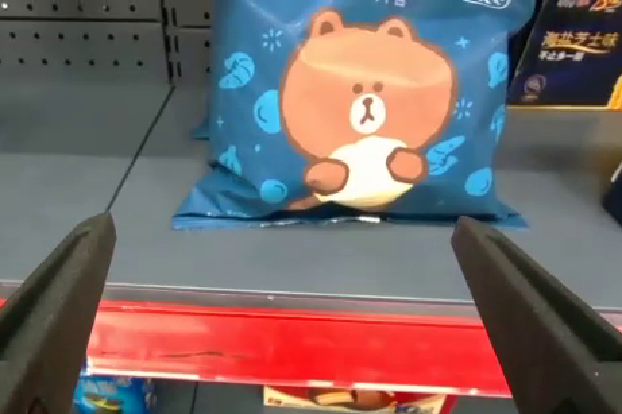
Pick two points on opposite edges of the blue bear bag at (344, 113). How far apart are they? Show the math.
Physical span ≈ 16.6 cm
Endpoints: (209, 113), (505, 113)
Apparent span = 505 - 209 = 296 px
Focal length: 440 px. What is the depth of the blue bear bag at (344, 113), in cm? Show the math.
Depth = focal length × physical span / apparent span = 440 × 16.6 / 296 = 24.7 cm
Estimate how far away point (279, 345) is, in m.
0.23
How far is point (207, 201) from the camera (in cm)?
27.5
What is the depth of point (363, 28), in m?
0.23
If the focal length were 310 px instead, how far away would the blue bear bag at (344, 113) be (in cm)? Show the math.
Depth = focal length × physical span / apparent span = 310 × 16.6 / 296 = 17.4 cm
